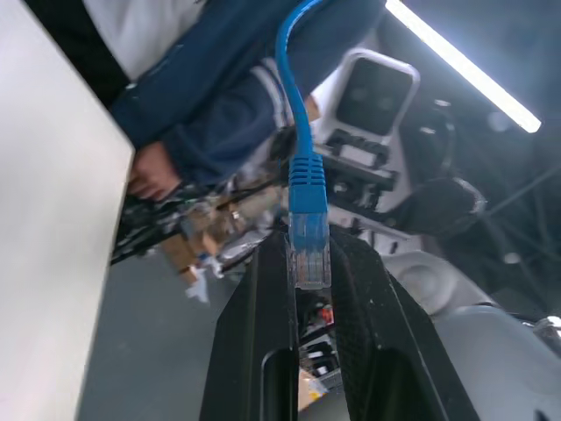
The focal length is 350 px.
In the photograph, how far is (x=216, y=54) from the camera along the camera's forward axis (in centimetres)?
55.8

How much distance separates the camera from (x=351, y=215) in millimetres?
203

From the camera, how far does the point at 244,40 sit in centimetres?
56.0

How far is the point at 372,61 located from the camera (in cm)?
19.7

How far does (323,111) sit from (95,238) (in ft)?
0.897

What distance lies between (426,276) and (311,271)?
0.794 feet

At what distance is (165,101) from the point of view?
0.571 metres

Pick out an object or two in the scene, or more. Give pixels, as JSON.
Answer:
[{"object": "blue cable", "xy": [307, 180]}]

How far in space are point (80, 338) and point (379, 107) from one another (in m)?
0.280

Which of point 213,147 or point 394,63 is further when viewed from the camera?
point 213,147

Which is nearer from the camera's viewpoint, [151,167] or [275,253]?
[275,253]

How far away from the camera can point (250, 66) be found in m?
0.585

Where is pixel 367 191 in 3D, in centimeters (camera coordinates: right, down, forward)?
(5.2, -1.3, 20.6)

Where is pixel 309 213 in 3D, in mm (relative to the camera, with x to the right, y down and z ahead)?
(8, 0, 98)

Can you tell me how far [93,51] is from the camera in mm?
566

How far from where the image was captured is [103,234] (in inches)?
14.64

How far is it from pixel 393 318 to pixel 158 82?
0.593m
